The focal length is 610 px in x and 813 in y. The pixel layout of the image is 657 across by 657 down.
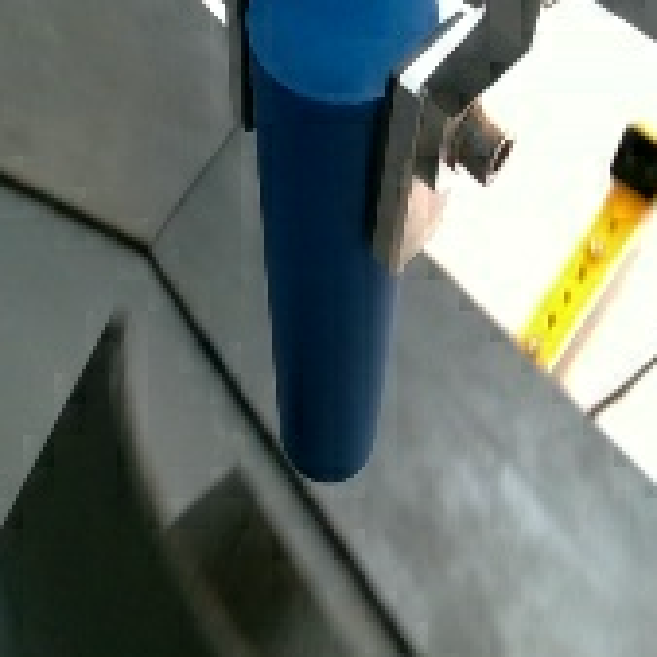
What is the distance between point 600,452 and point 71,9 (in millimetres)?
459

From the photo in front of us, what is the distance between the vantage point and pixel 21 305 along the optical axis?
1.035ft

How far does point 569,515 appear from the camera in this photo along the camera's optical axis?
40.8 cm

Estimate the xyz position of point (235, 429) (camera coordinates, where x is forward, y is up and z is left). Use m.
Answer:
(0.409, -0.051, 0.063)

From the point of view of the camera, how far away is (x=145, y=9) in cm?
51.3

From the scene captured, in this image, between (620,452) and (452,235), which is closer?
(620,452)

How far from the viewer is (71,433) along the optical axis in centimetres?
18.7

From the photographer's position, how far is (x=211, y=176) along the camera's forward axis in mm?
566

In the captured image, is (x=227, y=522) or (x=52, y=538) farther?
(x=227, y=522)

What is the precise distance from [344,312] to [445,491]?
276 mm

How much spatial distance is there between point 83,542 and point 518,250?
48.2cm

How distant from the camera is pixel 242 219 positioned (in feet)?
1.76

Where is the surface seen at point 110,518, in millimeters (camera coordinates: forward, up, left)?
(173, -41, 63)

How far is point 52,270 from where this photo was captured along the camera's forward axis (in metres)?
0.37

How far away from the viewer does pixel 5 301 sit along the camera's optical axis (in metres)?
0.31

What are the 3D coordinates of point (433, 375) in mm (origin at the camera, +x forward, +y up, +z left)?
(460, -25, -77)

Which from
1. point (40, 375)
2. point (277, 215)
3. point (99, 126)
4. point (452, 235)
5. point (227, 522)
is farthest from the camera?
point (452, 235)

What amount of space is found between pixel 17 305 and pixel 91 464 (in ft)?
0.55

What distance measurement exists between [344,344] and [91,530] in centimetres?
8.5

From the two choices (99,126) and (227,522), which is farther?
(99,126)

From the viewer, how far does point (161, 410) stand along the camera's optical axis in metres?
0.35

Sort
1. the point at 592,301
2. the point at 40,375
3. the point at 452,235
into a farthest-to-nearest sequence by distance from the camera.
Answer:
1. the point at 452,235
2. the point at 592,301
3. the point at 40,375

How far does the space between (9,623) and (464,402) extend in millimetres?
331
